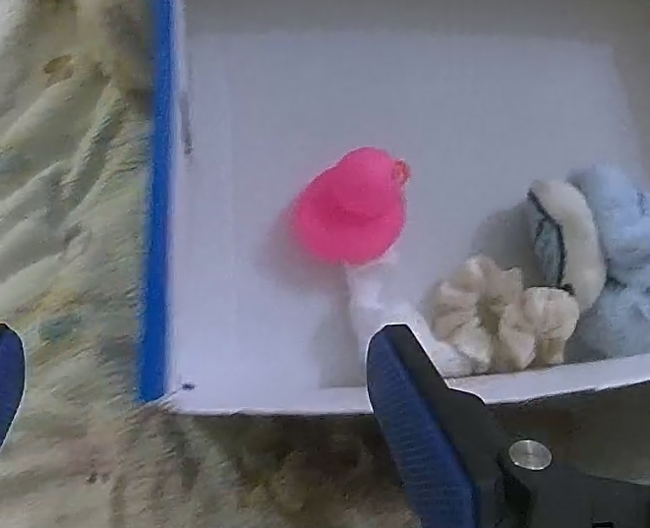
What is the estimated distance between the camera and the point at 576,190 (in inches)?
10.33

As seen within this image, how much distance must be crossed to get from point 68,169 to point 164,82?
0.154m

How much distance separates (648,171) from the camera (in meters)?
0.316

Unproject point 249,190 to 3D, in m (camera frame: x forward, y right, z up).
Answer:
(0.278, -0.035, 0.034)

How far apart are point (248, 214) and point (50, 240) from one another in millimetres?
95

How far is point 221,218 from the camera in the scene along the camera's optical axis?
0.274 metres

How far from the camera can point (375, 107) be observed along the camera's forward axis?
29.6 centimetres

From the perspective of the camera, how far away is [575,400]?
0.273m

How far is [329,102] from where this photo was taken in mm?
293

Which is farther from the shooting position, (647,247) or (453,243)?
(453,243)

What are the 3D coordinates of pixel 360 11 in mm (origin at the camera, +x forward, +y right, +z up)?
(308, 23, 134)

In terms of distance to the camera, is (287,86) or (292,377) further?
(287,86)

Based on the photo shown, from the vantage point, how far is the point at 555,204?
0.260 m

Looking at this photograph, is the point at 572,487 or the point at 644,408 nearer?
the point at 572,487

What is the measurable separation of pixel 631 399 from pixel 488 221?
121 mm

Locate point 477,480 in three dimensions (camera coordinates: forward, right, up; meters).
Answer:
(0.080, 0.022, -0.030)

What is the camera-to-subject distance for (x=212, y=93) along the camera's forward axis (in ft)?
0.937

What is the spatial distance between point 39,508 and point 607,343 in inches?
9.92

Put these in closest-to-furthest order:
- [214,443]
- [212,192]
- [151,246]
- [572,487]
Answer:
[572,487]
[151,246]
[214,443]
[212,192]

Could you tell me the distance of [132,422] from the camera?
0.234 metres

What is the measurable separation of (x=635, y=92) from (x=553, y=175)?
0.092 m

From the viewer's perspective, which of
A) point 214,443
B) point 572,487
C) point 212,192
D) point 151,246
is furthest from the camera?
point 212,192

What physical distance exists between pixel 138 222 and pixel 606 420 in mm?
248
